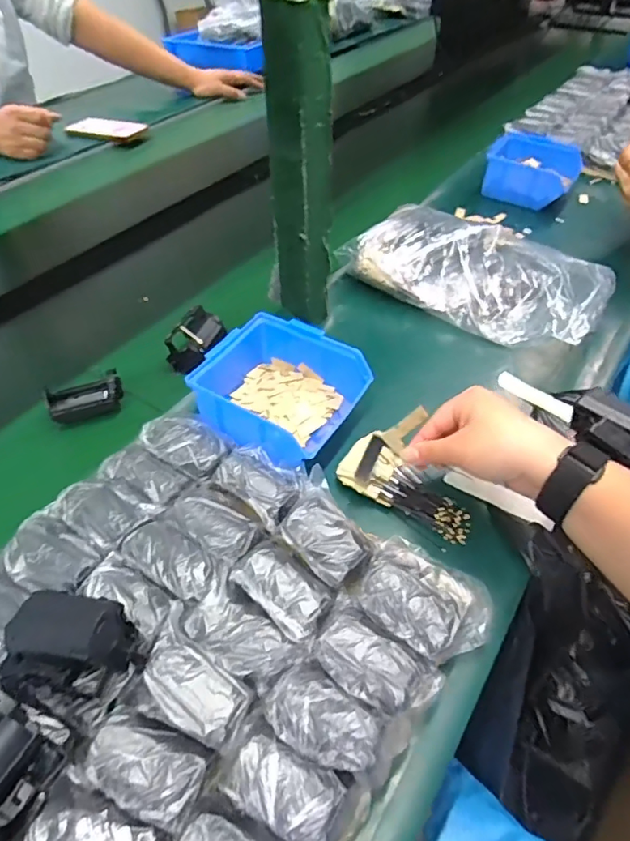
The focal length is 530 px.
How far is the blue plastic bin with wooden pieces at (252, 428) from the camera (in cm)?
50.7
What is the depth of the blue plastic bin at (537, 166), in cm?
86.0
